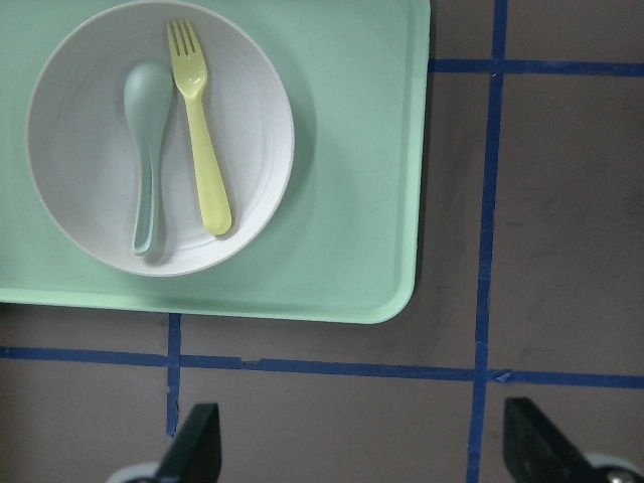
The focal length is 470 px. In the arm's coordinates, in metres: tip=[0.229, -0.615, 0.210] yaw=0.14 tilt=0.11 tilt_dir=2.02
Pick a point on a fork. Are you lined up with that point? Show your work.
Fork: pixel (188, 62)
Spot straight below the gripper: (351, 320)
Gap right in the image ≈ -0.116 m
Gap up in the image ≈ 0.195 m
Image right, in the arm's axes = (cos(yaw), sin(yaw)) = (cos(0.14), sin(0.14)) = (0.990, 0.140)
Image up, in the arm's axes = (-sin(yaw), cos(yaw)) = (-0.140, 0.990)
Move = gap right · image right + gap up · image up = -0.116 · (0.990, 0.140) + 0.195 · (-0.140, 0.990) = (-0.142, 0.177) m
Target = tip + move = (0.229, -0.615) + (-0.142, 0.177) = (0.087, -0.438) m
Length of the move = √((-0.142)² + 0.177²) = 0.227 m
Lined up (within 0.02 m)? 0.227 ≥ 0.02, so no
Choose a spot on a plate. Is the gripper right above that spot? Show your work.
Plate: pixel (84, 165)
Spot straight below the gripper: (351, 320)
Gap right in the image ≈ -0.202 m
Gap up in the image ≈ 0.123 m
Image right, in the arm's axes = (cos(yaw), sin(yaw)) = (cos(0.14), sin(0.14)) = (0.990, 0.140)
Image up, in the arm's axes = (-sin(yaw), cos(yaw)) = (-0.140, 0.990)
Move = gap right · image right + gap up · image up = -0.202 · (0.990, 0.140) + 0.123 · (-0.140, 0.990) = (-0.217, 0.093) m
Target = tip + move = (0.229, -0.615) + (-0.217, 0.093) = (0.012, -0.522) m
Length of the move = √((-0.217)² + 0.093²) = 0.236 m
Lined up (within 0.02 m)? 0.236 ≥ 0.02, so no
